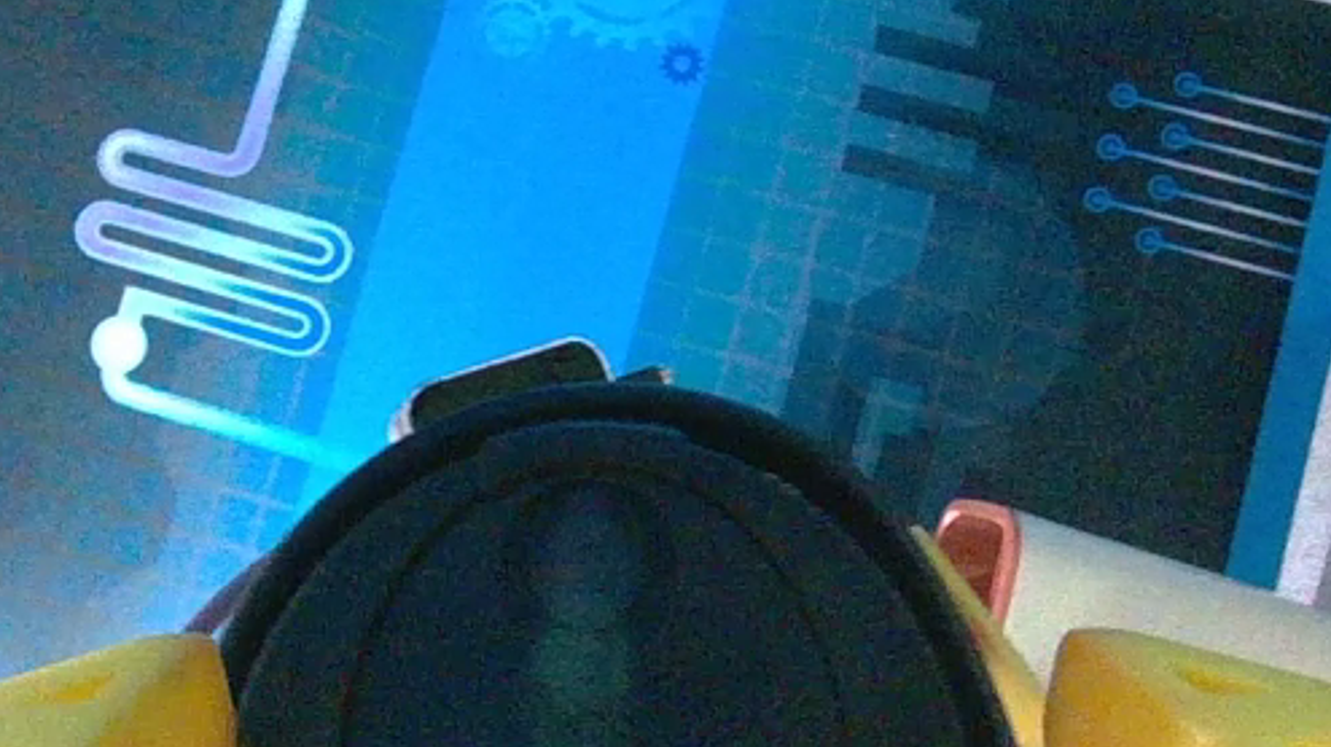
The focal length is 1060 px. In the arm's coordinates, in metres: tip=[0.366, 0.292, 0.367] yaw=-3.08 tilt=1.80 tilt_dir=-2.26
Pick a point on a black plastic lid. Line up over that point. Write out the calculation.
Black plastic lid: pixel (603, 689)
Where the gripper would land: (635, 686)
Offset right in the picture ≈ -0.002 m
Offset up in the picture ≈ 0.005 m
Picture right, in the arm's axes = (cos(yaw), sin(yaw)) = (cos(-3.08), sin(-3.08)) = (-0.998, -0.062)
Picture up, in the arm's axes = (-sin(yaw), cos(yaw)) = (0.062, -0.998)
Move = offset right × picture right + offset up × picture up = -0.002 × (-0.998, -0.062) + 0.005 × (0.062, -0.998) = (0.002, -0.005) m
New position = tip + move = (0.366, 0.292) + (0.002, -0.005) = (0.368, 0.287) m
Distance to move = √(0.002² + (-0.005)²) = 0.005 m
Lined up already (within 0.02 m)? 0.005 < 0.02, so yes
